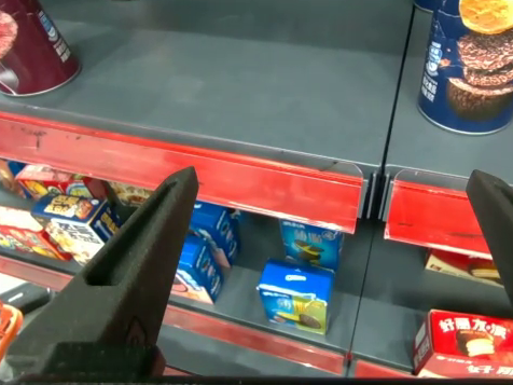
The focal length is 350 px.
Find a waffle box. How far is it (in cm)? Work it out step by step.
Pixel: (295, 286)
Edge pixels: (258, 289), (329, 302)
Apparent size = sqrt((329 - 258)^2 + (302 - 289)^2) = 72 px
Real size: about 9.3 cm
Distance from the camera = focal length * real size / apparent size = 350 * 9.3 / 72 = 45.2 cm
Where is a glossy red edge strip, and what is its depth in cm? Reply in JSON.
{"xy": [274, 345], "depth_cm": 52.7}
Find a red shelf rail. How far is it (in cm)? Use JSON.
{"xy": [432, 219], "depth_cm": 21.5}
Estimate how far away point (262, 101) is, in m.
0.272
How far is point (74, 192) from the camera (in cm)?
60.8
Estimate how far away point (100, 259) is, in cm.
7.9
